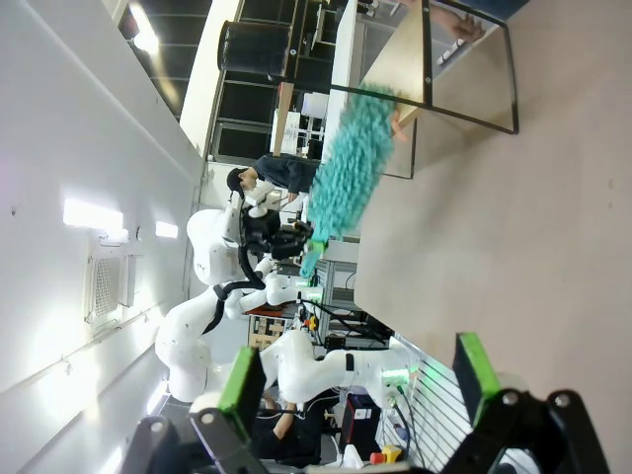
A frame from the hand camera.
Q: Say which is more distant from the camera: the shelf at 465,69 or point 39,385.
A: Point 39,385
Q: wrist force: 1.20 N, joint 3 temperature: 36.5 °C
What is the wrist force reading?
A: 1.20 N
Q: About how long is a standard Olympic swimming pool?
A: 50 metres
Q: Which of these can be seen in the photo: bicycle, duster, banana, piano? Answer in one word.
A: Duster
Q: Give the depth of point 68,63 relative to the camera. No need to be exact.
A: 1.8m
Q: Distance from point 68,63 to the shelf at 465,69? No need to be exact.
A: 2.4m
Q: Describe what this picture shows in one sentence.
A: A sideways view of a workspace shows a white robot arm holding a fluffy teal cleaning tool near a black-framed rack on a pale table, with people in the background.
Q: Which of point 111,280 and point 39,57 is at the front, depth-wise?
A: Point 39,57
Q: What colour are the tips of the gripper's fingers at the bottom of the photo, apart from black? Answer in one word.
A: Green
